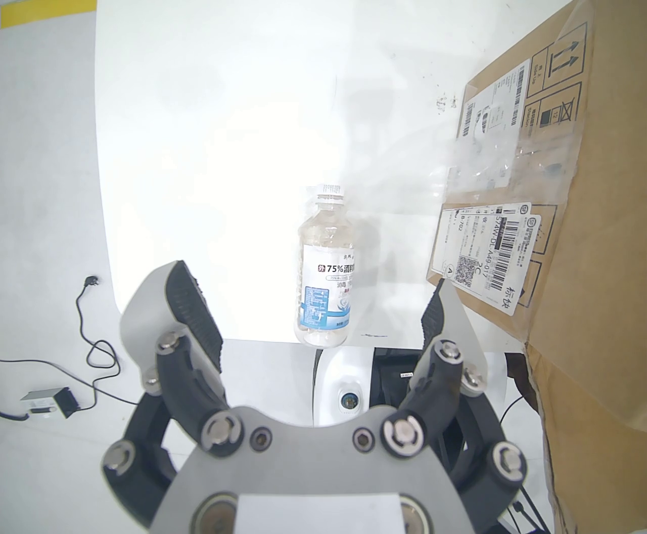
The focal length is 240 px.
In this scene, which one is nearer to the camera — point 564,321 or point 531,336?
point 564,321

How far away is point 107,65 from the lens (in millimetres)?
251

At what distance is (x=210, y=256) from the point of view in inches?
12.18

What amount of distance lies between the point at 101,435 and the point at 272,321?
59.98 inches

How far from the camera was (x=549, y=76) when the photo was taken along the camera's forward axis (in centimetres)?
13.9

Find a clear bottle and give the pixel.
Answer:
(326, 268)

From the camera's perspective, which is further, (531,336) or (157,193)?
(157,193)

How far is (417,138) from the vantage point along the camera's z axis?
10.87 inches

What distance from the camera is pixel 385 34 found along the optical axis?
0.814ft

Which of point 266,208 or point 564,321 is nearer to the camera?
point 564,321

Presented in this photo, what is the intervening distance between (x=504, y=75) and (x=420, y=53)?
10.6 centimetres

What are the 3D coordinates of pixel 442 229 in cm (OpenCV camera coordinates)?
(15.1, -4.8, 28.1)

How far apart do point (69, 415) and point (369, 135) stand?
5.607ft

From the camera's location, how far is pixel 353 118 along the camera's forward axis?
27.0cm

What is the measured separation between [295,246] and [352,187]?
0.10 meters

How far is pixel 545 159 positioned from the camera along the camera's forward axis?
0.14 metres

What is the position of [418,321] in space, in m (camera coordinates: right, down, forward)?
(0.146, 0.072, 0.335)

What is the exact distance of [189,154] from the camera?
0.28 metres
